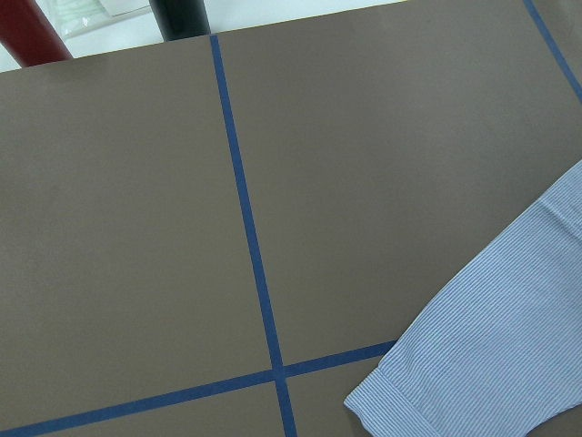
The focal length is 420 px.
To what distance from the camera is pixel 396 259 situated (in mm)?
411

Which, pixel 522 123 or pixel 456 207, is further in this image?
pixel 522 123

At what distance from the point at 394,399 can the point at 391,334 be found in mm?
55

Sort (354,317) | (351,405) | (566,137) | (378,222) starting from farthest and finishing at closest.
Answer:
(566,137)
(378,222)
(354,317)
(351,405)

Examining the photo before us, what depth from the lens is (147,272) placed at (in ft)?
1.336

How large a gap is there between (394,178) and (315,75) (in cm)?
15.6

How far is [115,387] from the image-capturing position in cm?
37.0

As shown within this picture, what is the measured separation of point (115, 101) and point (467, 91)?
0.401m

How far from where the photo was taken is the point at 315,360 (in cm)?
37.8

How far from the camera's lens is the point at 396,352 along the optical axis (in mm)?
374

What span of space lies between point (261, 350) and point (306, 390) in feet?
0.171

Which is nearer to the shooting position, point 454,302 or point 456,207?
point 454,302

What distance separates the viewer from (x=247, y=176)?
0.444 meters

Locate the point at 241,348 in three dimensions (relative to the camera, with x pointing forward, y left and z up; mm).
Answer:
(382, 45, -115)

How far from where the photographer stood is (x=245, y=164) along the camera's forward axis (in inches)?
17.69

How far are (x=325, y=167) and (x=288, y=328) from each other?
0.556 ft

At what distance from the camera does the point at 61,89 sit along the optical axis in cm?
48.5

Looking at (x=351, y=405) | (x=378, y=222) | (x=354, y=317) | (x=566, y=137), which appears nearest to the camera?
(x=351, y=405)

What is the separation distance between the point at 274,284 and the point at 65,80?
0.342 metres

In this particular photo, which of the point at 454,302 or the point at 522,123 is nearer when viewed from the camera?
the point at 454,302

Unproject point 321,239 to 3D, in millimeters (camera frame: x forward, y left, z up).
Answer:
(419, -30, -19)

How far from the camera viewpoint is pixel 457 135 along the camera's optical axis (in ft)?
1.515

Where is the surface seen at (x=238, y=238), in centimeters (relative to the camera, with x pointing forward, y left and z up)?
(42.0, 5.2, -1.7)
